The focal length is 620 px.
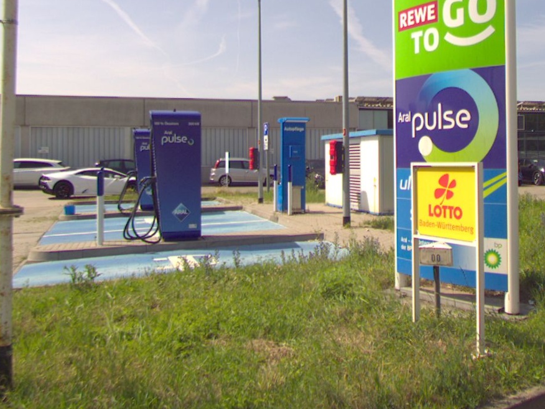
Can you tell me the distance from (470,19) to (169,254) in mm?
6412

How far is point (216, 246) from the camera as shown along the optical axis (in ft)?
35.5

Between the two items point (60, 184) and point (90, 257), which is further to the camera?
point (60, 184)

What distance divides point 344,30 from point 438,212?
811cm

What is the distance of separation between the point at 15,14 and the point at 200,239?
301 inches

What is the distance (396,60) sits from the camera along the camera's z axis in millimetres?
5941

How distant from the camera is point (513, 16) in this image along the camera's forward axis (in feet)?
16.6

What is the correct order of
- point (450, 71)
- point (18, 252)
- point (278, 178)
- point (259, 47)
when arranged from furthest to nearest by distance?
point (259, 47)
point (278, 178)
point (18, 252)
point (450, 71)

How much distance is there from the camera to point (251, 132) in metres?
35.5

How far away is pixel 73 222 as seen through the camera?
16.4 m

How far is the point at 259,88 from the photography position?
18243mm

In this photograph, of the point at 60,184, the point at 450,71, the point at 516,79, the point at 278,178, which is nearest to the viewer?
the point at 516,79

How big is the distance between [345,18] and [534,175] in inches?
1073

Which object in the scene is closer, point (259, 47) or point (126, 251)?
point (126, 251)

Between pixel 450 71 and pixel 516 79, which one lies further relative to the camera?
pixel 450 71

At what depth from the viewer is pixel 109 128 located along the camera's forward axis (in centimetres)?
3392

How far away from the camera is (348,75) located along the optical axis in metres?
11.7

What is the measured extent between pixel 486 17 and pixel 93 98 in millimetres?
30694

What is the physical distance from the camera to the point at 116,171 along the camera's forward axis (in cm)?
2534

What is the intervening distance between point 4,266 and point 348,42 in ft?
23.2

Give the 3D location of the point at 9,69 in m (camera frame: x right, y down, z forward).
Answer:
(-1.47, -0.73, 3.54)

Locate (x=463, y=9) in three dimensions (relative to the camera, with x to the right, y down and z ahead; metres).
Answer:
(1.73, -1.70, 5.36)

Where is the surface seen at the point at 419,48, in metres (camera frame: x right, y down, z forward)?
(1.43, -1.45, 5.79)
